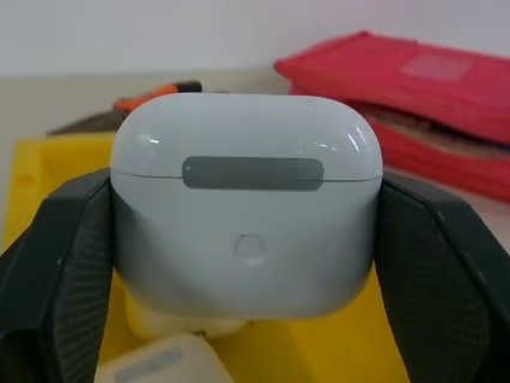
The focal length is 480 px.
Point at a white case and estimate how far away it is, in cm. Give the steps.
Position in the image: (247, 203)
Endpoints: (113, 213), (378, 199)
Size in the image = √((378 − 113)² + (213 − 199)²) = 265 px
Real size ≈ 4.9 cm
Distance = focal length × real size ÷ size in the image = 480 × 4.9 ÷ 265 = 8.9 cm
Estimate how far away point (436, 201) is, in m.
0.076
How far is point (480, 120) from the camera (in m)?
0.349
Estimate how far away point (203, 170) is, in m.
0.085
